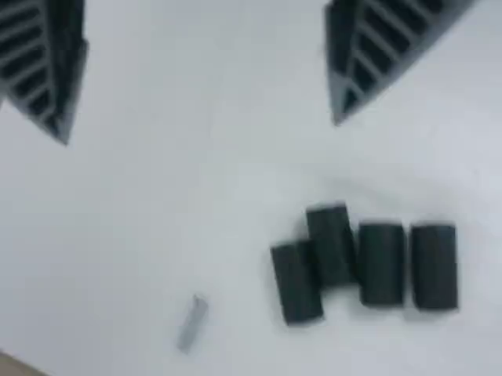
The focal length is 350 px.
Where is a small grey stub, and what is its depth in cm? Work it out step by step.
Location: (190, 323)
Endpoints: (181, 351), (203, 297)
Size in the image = √((203 - 181)² + (351 - 297)²) = 58 px
True size ≈ 4.6 cm
Depth = focal length × true size / size in the image = 350 × 4.6 / 58 = 27.8 cm
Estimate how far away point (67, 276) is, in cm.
29.3
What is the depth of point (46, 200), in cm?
29.7
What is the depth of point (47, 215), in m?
0.30
